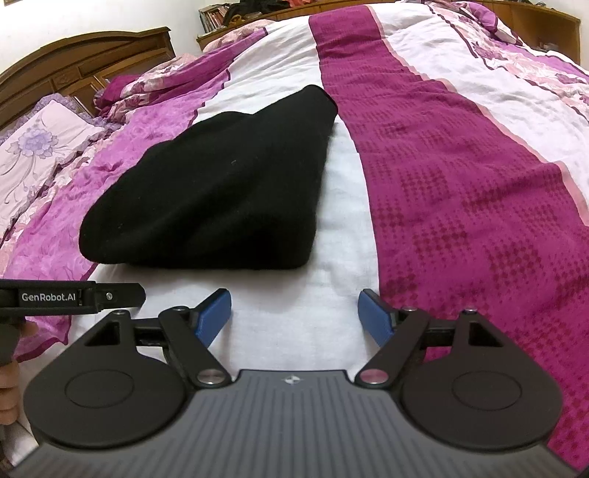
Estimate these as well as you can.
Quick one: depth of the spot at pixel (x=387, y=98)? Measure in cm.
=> 37.1 centimeters
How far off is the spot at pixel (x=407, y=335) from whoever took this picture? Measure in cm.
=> 7.4 centimeters
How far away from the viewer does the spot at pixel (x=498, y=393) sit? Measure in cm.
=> 4.0 centimeters
